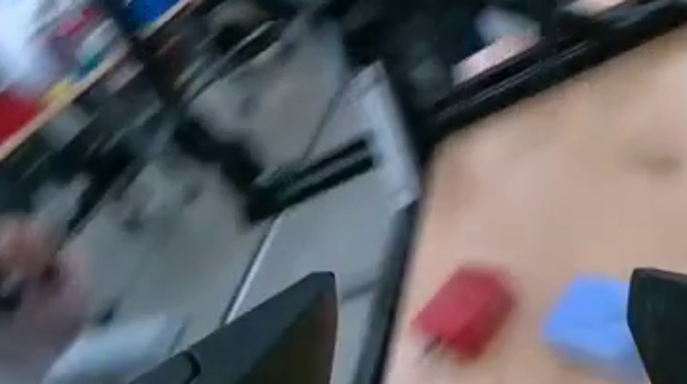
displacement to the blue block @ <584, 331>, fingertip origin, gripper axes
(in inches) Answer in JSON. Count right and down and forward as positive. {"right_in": 2.8, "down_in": 5.1, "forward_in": 7.5}
